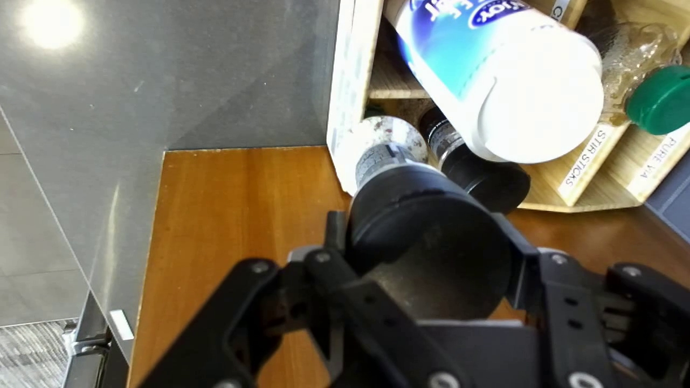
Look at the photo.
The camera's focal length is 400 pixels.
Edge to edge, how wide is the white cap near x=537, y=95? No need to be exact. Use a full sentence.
The white cap near x=537, y=95 is roughly 6 centimetres across.
